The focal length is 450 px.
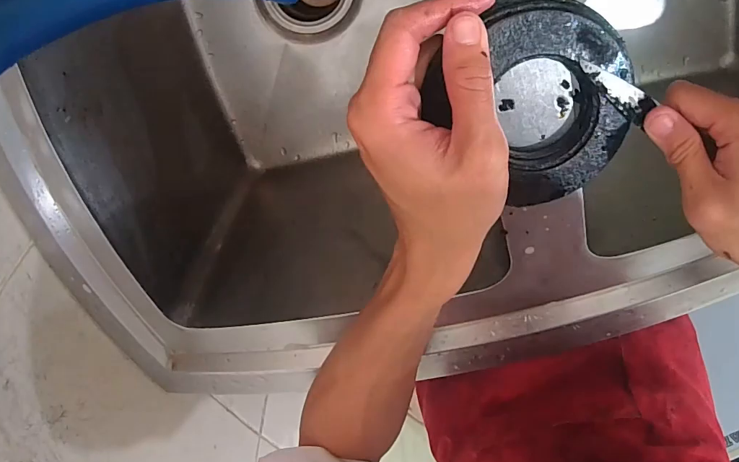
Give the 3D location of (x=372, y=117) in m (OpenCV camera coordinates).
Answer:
(0.001, -0.046, 0.180)

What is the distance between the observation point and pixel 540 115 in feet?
0.707

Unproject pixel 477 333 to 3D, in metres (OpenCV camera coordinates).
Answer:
(0.077, 0.078, 0.322)

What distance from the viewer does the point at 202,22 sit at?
1.486ft

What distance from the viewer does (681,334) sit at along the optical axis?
1.283ft

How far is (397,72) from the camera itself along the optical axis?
17.6 centimetres

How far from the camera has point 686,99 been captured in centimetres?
17.3

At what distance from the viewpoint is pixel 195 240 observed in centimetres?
44.2

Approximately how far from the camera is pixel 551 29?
17.3cm

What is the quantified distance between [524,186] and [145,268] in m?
0.330

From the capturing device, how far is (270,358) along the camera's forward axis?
1.253 feet

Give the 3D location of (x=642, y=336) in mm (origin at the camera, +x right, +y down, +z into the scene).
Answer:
(272, 121, 391)

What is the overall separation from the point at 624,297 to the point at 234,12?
484 millimetres

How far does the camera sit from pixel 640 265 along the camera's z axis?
275 millimetres
